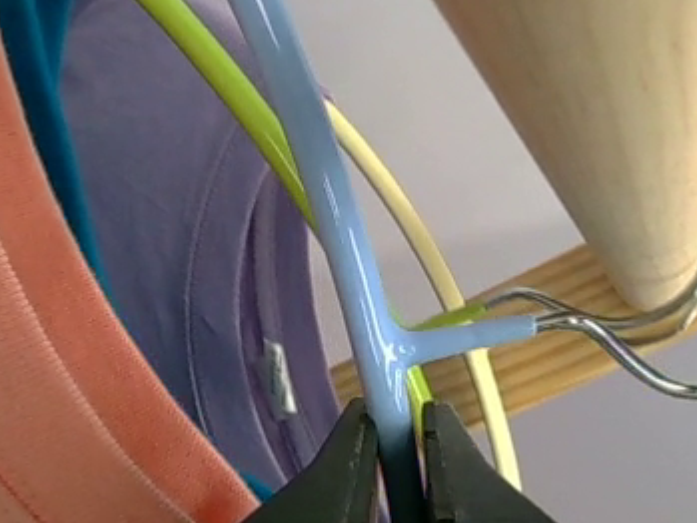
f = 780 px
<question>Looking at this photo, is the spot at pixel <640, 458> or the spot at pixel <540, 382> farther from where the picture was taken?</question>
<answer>The spot at pixel <640, 458>, it's more distant.</answer>
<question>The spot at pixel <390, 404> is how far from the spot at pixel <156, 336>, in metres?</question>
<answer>0.174 meters</answer>
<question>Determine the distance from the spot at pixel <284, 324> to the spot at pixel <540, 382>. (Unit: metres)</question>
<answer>approx 0.099 meters</answer>
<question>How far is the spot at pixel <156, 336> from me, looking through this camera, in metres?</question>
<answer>It's roughly 0.286 meters from the lens.</answer>
